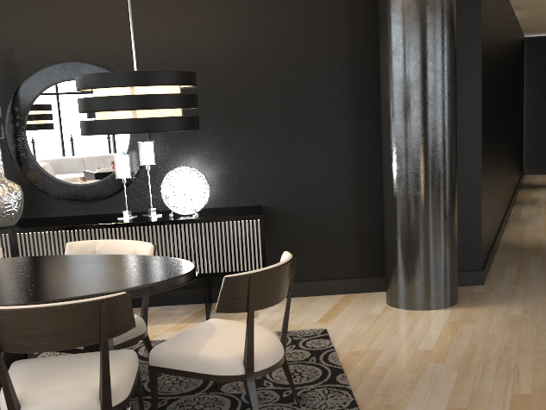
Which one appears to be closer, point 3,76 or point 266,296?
point 266,296

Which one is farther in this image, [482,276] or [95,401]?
[482,276]

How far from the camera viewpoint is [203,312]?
5867 mm

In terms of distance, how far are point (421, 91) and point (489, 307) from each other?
5.42 ft

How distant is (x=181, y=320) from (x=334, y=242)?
1393 mm

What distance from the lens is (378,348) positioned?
471 cm

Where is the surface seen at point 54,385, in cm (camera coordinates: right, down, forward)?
(-90, 74, 312)

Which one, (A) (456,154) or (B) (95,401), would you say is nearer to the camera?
(B) (95,401)

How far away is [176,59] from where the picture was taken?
5.93 meters

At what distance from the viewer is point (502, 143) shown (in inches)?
341

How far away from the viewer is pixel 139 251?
4.28 metres

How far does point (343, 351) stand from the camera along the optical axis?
4.68 metres

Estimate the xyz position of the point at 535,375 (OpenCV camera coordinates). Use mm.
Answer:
(1437, 934, 4050)

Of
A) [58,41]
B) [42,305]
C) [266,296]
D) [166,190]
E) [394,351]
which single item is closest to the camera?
[42,305]

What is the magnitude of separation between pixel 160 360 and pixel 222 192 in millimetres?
2659

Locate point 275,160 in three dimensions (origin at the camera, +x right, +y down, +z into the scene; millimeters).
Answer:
(23, -342, 6049)

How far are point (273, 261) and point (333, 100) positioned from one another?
4.46 ft

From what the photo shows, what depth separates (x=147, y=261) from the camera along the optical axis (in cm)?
390

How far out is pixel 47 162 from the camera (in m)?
5.97

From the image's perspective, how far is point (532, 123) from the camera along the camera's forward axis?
50.4 feet

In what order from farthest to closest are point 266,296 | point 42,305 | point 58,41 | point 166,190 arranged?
point 58,41, point 166,190, point 266,296, point 42,305

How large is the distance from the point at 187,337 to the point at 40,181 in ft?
9.32

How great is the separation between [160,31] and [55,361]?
127 inches
